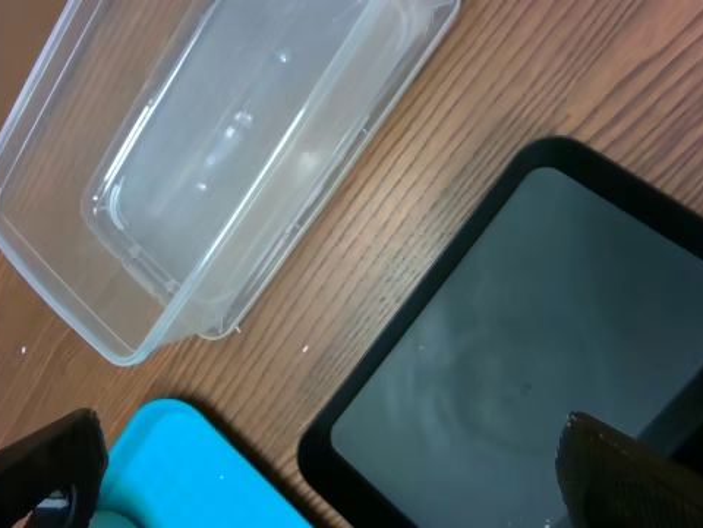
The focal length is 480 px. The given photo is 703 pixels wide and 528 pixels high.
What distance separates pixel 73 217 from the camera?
1.393ft

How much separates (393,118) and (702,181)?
19.1 centimetres

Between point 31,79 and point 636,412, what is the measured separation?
482mm

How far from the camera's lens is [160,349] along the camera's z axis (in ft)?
1.296

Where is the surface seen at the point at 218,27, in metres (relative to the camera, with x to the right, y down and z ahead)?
(-0.107, -0.191, 0.376)

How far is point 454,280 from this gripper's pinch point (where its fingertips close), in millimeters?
239

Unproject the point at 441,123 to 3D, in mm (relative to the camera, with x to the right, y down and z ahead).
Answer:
(61, -96, 328)

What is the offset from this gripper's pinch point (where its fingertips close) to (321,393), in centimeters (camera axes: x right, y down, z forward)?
(-1.8, 6.2, 25.8)

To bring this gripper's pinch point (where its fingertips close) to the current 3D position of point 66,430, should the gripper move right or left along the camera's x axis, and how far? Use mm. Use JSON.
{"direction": "left", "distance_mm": 45}

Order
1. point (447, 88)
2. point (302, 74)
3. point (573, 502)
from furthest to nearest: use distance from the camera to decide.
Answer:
point (302, 74) > point (447, 88) > point (573, 502)

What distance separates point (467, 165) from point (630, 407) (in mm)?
179

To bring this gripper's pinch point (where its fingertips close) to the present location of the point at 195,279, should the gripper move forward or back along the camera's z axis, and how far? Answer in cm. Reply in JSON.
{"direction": "forward", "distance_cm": 17.3}

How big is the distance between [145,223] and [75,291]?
10.1 cm

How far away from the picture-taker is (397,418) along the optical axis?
0.332m

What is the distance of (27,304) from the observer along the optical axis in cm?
44.1

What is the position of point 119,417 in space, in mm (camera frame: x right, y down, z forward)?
(-205, 135, 408)

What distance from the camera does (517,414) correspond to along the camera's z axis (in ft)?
1.019

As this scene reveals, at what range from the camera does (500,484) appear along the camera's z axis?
0.314m

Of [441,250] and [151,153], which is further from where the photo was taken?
[151,153]

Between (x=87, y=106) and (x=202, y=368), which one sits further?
(x=87, y=106)

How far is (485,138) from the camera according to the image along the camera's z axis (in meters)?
0.320

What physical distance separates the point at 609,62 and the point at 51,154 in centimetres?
46.3

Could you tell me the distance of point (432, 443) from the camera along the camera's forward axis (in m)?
0.325

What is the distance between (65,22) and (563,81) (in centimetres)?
39.8

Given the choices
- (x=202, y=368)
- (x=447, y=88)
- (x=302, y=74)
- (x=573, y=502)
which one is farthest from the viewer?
(x=202, y=368)

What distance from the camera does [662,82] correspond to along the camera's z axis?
29.0 centimetres

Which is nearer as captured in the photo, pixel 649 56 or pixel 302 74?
pixel 649 56
